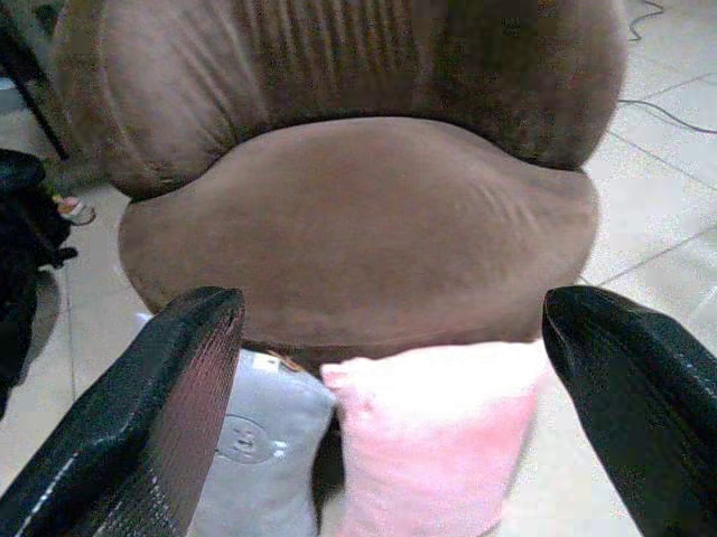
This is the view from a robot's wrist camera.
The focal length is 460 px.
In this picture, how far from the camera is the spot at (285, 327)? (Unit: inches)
21.6
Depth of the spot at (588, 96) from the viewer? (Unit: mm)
645
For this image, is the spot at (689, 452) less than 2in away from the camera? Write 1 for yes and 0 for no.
0
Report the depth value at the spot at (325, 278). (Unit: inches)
22.3
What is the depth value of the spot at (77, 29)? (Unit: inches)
26.0
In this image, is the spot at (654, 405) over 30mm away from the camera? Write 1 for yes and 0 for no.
1
